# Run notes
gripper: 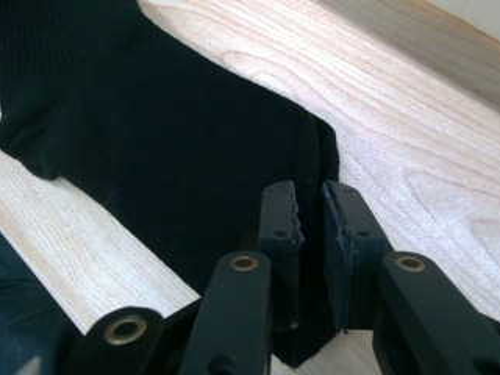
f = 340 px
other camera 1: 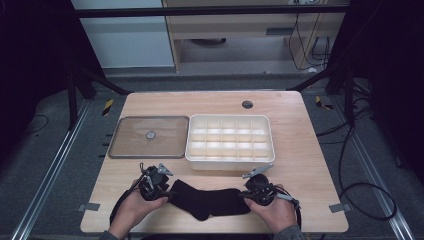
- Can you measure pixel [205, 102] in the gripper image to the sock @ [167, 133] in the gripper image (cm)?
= 2.1
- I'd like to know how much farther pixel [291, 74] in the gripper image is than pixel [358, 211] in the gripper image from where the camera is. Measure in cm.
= 6.3
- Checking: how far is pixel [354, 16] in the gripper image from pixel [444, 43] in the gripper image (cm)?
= 4.0
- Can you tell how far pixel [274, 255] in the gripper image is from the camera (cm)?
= 7.6
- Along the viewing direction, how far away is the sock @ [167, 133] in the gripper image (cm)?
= 15.1
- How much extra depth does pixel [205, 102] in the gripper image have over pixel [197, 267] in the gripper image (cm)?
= 2.3
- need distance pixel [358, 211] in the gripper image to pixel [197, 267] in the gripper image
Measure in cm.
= 6.6
